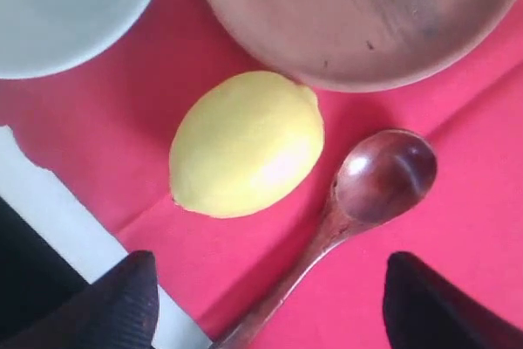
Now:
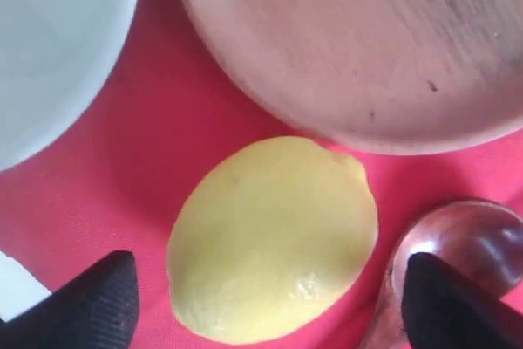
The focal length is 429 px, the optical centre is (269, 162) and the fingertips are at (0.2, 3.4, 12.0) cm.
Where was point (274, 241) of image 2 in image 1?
[248, 135]
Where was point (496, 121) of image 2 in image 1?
[412, 70]
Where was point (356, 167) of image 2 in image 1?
[311, 96]
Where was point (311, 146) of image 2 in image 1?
[280, 78]
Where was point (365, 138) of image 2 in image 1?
[319, 78]
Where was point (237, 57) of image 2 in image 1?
[230, 12]
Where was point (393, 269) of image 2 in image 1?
[337, 183]
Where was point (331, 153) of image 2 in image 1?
[293, 83]
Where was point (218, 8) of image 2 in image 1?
out of view
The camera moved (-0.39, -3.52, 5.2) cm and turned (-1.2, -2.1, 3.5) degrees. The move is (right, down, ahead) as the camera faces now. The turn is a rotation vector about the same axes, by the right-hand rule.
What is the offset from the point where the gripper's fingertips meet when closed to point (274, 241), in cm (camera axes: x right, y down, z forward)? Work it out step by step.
Match in image 1: (248, 135)
Lens distortion: small
With the camera's turn undone = (248, 135) rotated by (1.2, 2.1, -3.5) degrees = (262, 127)
Parallax in y = 127 - 241 = -114 px
Pixels from centre = 127 - 162 = -35 px
Depth = (focal length · move down - pixels from centre · move ahead) / parallax = (429 · (-3.52) - (-35) · 5.2) / (-114) = (-1510.08 - (-182)) / (-114) = -1328.08 / (-114) = 11.6 cm
Right of the camera = (x - centre x) · depth / focal length = (274 - 269) · 11.6 / 429 = 0.1 cm
Down from the camera = (y - centre y) · depth / focal length = (241 - 162) · 11.6 / 429 = 2.1 cm
Offset = (right, down, depth) - fingertips = (0.1, 2.1, 11.6) - (0.2, 3.4, 12.0) = (-0.1, -1.3, -0.4) cm
Between the fingers? maybe
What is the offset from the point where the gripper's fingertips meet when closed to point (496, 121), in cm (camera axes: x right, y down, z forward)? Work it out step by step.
Match in image 1: (412, 70)
Lens distortion: small
With the camera's turn undone = (412, 70) rotated by (1.2, 2.1, -3.5) degrees = (424, 50)
Parallax in x = 424 - 496 = -72 px
Pixels from centre = 424 - 269 = 155 px
Depth = (focal length · move right - pixels from centre · move ahead) / parallax = (429 · (-0.39) - 155 · 5.2) / (-72) = (-167.31 - 806) / (-72) = -973.31 / (-72) = 13.5 cm
Right of the camera = (x - centre x) · depth / focal length = (496 - 269) · 13.5 / 429 = 7.1 cm
Down from the camera = (y - centre y) · depth / focal length = (121 - 162) · 13.5 / 429 = -1.3 cm
Offset = (right, down, depth) - fingertips = (7.1, -1.3, 13.5) - (0.2, 3.4, 12.0) = (6.9, -4.7, 1.5) cm
Between the fingers? no
